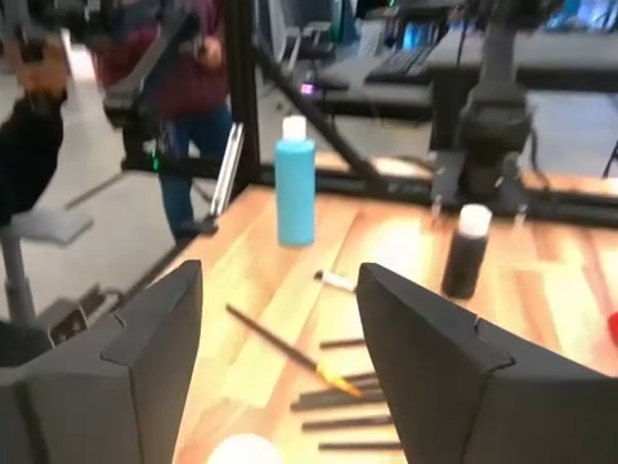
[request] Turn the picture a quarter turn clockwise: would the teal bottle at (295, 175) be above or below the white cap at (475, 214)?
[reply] above
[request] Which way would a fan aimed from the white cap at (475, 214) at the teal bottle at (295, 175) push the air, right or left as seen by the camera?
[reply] left
